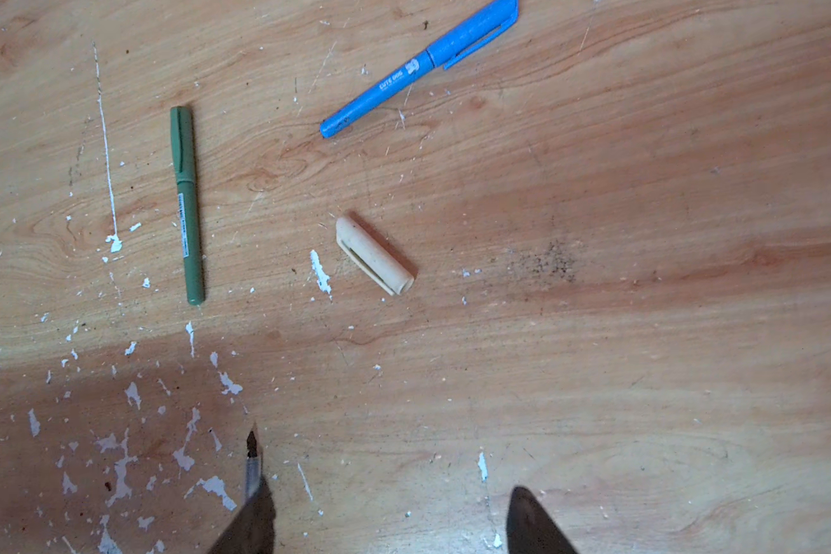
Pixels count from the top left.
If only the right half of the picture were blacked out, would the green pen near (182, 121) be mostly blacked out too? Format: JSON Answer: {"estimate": "no"}
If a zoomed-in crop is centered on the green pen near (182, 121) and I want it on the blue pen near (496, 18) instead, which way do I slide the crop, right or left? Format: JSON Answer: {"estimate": "right"}
